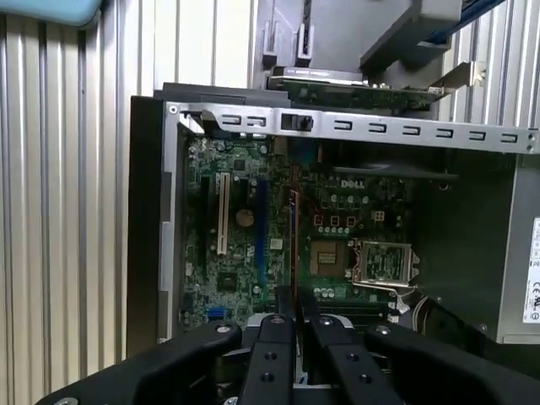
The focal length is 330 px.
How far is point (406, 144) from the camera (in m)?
0.23
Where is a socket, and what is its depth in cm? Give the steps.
Position in the image: (381, 261)
Endpoints: (352, 262), (413, 267)
Span in pixels = sqrt((413 - 352)^2 + (267 - 262)^2) = 61 px
Actual span: about 6.5 cm
Distance = focal length * actual span / span in pixels = 330 * 6.5 / 61 = 35.2 cm
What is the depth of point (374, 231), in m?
0.38
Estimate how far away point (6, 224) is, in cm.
36.3
